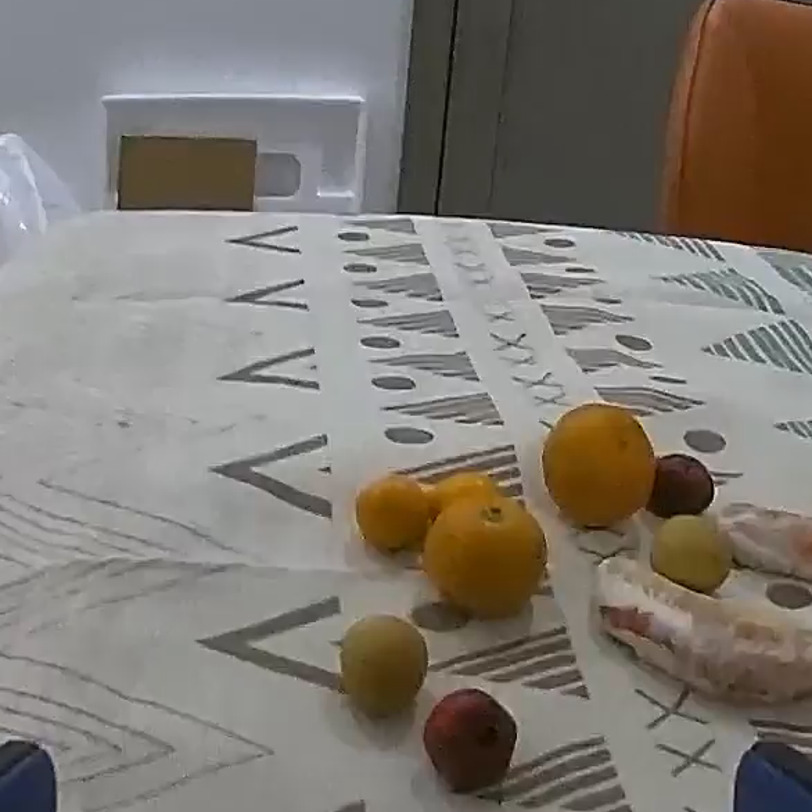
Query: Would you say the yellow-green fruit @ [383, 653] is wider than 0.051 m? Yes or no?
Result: No.
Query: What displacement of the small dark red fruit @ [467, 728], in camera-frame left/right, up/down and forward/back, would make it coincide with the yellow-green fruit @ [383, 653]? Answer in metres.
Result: Left: 0.022 m, up: 0.016 m and forward: 0.021 m.
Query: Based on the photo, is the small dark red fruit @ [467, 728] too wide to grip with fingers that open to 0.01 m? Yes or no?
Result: Yes.
